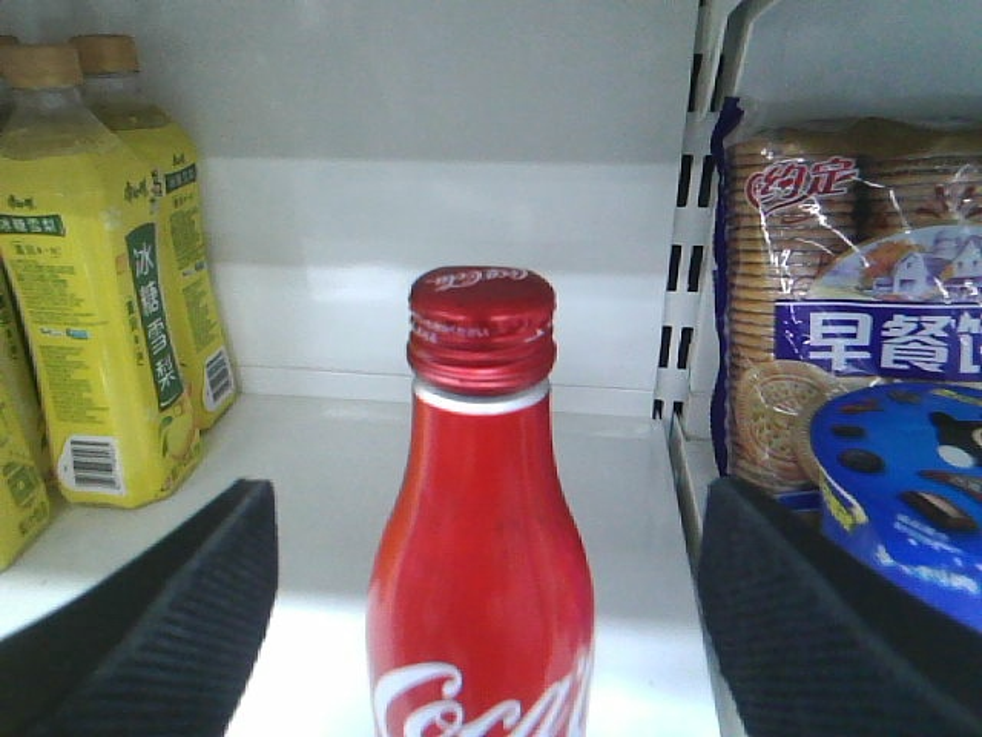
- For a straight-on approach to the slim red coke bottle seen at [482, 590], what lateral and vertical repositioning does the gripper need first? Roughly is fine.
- left by 0 in, then down by 1 in
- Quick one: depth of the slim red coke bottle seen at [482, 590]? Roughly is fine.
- 6 in
